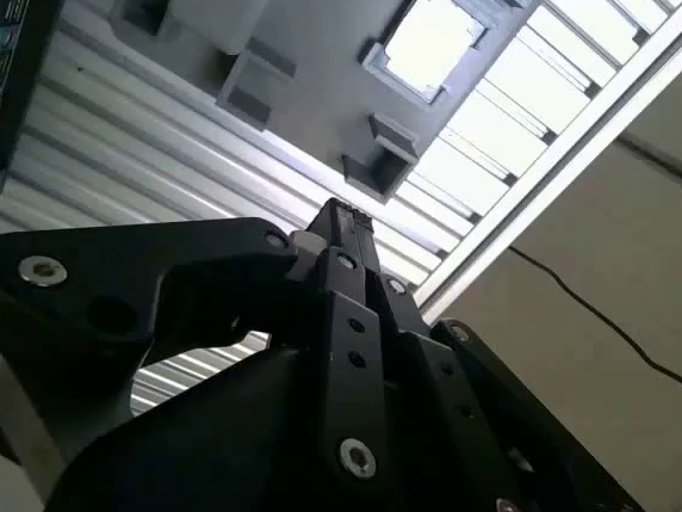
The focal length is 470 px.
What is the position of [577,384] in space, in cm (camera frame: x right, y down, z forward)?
(84.4, 46.0, 171.0)

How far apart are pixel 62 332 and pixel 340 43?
0.275 m

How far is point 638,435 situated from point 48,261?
229.1cm

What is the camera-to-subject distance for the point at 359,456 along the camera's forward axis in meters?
0.066

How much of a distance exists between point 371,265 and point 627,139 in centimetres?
61.4

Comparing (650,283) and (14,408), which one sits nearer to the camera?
(14,408)

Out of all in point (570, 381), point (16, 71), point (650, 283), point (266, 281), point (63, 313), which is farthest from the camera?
point (570, 381)

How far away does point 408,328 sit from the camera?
108 millimetres

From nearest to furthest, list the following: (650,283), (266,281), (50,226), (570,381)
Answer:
(266,281), (50,226), (650,283), (570,381)

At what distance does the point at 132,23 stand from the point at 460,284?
309 mm

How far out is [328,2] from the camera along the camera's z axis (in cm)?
28.1

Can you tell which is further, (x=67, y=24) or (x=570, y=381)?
(x=570, y=381)

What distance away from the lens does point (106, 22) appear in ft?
0.942

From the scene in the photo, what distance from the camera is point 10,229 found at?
14.31 inches

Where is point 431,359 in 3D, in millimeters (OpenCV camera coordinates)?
(18, 20, 93)

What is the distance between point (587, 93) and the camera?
0.326 metres

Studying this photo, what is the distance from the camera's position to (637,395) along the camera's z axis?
1755 mm

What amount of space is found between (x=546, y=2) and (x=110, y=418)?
33.3 centimetres

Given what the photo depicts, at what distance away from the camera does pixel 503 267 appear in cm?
142.2

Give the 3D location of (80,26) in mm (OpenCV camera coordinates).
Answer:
(-165, -145, 287)

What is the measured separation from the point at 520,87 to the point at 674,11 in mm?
101

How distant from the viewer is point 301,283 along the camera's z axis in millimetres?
108

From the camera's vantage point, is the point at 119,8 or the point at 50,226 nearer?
the point at 119,8
